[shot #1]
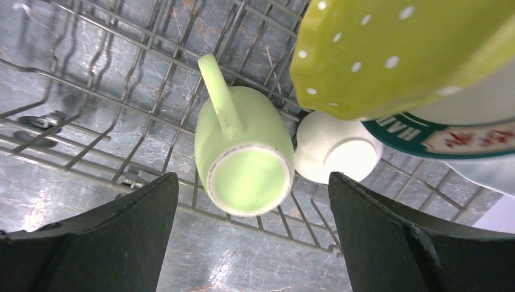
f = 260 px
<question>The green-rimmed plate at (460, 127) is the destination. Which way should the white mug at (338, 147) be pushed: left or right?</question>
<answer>right</answer>
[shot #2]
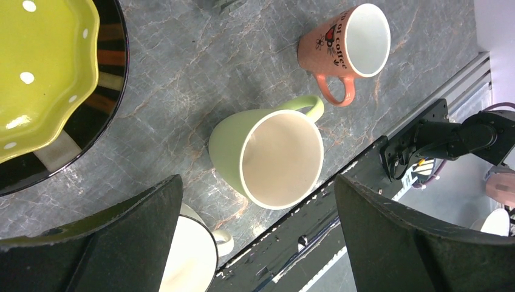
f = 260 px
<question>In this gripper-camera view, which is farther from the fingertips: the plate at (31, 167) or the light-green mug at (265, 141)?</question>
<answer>the plate</answer>
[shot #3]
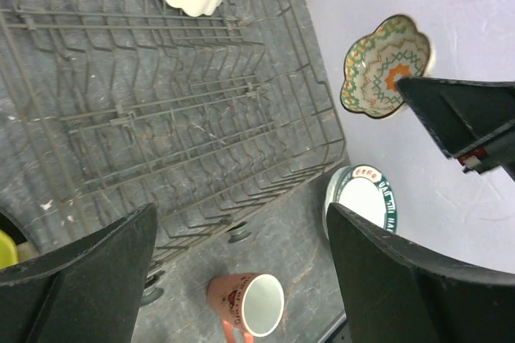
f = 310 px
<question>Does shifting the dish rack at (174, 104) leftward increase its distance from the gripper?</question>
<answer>yes</answer>
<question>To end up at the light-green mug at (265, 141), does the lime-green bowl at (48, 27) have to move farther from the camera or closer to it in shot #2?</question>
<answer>farther</answer>
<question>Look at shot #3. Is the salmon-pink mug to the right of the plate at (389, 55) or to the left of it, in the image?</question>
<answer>left</answer>
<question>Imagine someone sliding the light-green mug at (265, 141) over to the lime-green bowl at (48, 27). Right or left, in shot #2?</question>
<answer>left</answer>
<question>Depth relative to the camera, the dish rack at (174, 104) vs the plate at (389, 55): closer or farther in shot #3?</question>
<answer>farther</answer>
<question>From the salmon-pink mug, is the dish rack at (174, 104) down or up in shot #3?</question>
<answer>up</answer>
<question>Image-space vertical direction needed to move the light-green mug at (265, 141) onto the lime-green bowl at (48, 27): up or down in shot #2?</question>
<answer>up</answer>
